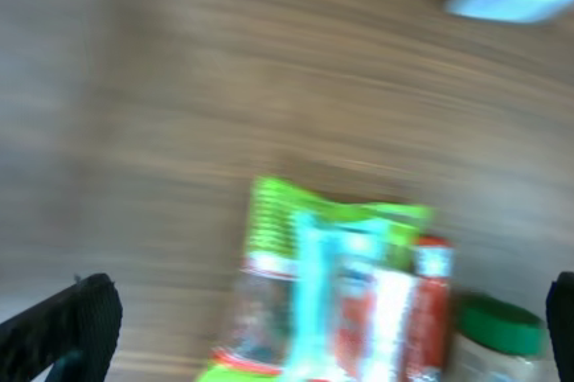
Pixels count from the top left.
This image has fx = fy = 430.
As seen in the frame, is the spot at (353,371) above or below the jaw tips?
Below
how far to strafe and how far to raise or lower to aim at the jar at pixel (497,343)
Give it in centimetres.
12.8 cm to the right, 21.4 cm down
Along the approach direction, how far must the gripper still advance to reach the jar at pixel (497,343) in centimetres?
16.2 cm
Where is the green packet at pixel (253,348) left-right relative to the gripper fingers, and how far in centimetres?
6.1 cm to the left
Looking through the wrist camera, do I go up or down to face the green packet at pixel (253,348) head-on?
Down
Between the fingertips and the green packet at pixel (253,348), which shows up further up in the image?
The fingertips
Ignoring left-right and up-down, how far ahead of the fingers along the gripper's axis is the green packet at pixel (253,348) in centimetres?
14.7 cm
